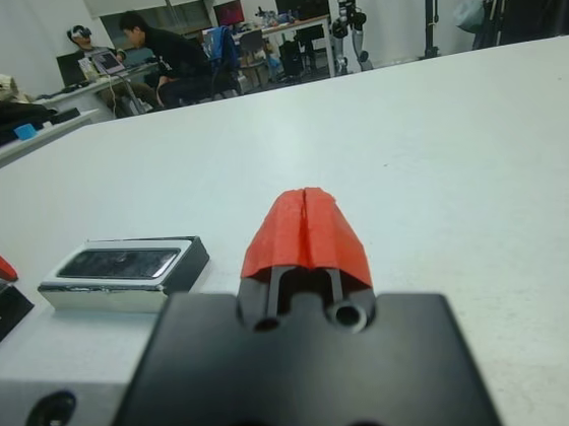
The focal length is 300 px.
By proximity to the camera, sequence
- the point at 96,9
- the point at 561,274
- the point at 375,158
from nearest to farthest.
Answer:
the point at 561,274 < the point at 375,158 < the point at 96,9

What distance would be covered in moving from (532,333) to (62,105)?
3.313 meters

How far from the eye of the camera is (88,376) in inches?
6.48

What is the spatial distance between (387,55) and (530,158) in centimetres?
314.8

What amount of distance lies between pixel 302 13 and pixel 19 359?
4.283 m

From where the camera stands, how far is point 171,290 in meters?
0.185

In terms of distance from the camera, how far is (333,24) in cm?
271.1

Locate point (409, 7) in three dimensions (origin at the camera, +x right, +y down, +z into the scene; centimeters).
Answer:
(109.7, -179.7, 263.3)

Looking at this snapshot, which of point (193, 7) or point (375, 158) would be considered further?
point (193, 7)

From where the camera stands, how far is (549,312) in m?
0.120

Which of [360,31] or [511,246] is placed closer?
[511,246]

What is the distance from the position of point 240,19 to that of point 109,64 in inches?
80.72

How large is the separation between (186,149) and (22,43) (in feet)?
11.783

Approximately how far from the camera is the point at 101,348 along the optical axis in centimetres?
17.9

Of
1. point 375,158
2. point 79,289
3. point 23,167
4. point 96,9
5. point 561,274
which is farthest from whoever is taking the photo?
point 96,9

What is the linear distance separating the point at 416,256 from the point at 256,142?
299 millimetres

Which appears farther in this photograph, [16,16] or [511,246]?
[16,16]

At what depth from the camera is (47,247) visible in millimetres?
312

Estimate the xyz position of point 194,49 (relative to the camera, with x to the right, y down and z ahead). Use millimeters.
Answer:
(-764, -1400, 2683)

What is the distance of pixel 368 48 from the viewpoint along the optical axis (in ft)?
9.591

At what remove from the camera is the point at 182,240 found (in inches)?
8.42

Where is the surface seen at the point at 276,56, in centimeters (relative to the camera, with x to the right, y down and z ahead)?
(-9.9, -215.1, 424.5)

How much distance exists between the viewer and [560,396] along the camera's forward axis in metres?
0.095
